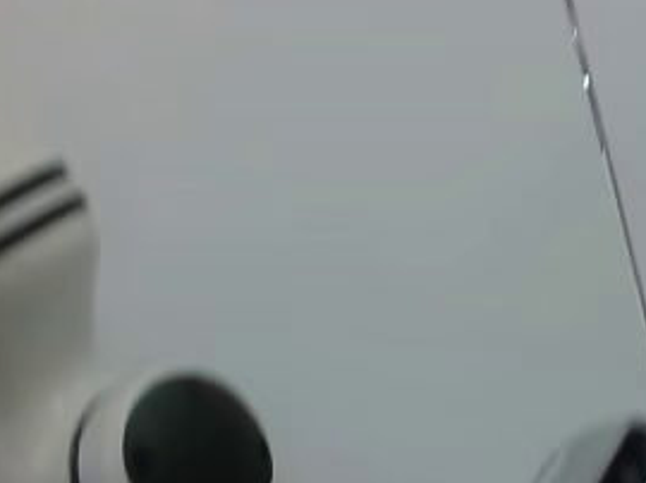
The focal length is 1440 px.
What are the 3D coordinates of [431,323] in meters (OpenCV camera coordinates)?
(0.067, 0.051, 0.889)

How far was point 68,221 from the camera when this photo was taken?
1.718 ft

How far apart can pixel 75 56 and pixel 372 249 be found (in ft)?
0.740

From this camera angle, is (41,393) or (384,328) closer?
(41,393)

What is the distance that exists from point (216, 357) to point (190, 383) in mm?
382

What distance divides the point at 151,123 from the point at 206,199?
0.199 ft

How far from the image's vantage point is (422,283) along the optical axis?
89.3cm

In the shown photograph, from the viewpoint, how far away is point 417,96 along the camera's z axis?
0.911 meters

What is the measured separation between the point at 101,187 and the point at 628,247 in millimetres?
330

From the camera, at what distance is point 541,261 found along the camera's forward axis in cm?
88.7

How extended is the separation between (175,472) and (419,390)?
39.4 centimetres

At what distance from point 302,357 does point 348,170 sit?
0.120m

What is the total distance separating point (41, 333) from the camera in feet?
1.714

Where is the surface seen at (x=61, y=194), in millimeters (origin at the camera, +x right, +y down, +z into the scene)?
(-92, -16, 524)

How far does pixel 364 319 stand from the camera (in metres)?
0.893

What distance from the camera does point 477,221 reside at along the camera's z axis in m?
0.895

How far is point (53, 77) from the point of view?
93.8cm

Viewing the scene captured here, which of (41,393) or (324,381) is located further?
(324,381)

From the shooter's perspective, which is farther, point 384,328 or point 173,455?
point 384,328

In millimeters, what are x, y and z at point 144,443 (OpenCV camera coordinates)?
(-61, 69, 504)

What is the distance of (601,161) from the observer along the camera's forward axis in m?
0.893
